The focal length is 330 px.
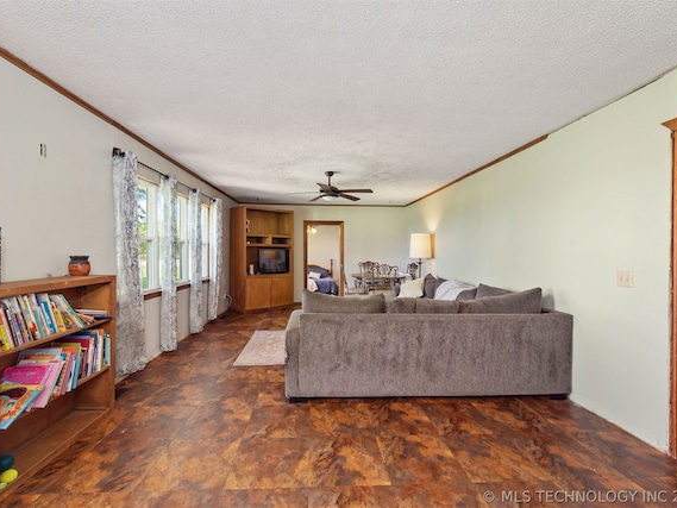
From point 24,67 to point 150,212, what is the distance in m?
2.10

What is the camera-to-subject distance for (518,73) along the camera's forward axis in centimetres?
210

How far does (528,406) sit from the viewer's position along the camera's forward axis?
2784 mm

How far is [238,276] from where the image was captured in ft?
21.9

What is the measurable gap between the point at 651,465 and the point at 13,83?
452cm

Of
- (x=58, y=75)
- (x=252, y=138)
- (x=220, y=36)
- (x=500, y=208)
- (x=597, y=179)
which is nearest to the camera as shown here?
(x=220, y=36)

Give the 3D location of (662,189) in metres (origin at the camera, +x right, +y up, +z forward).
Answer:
(2.09, 0.42, 2.18)

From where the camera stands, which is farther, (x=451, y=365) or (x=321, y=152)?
(x=321, y=152)

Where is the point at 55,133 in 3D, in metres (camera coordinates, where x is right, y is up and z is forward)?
(-2.05, 0.87, 2.35)

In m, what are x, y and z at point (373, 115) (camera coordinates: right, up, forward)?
(0.29, 1.16, 2.79)

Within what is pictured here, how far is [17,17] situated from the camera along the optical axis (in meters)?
1.59

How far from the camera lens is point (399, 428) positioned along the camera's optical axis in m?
2.40

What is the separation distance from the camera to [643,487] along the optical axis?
185cm

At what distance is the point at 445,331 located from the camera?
2838 mm

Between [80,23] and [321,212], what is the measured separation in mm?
6448

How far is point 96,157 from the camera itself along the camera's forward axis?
281 cm

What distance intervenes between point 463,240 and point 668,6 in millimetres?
3694

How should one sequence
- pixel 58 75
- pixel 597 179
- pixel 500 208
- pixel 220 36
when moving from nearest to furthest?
pixel 220 36, pixel 58 75, pixel 597 179, pixel 500 208

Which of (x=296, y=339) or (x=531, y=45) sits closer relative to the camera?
(x=531, y=45)

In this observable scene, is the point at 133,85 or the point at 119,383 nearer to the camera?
the point at 133,85

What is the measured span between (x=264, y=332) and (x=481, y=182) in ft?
12.4

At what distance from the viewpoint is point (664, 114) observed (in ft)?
7.09

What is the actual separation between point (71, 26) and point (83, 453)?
2451mm
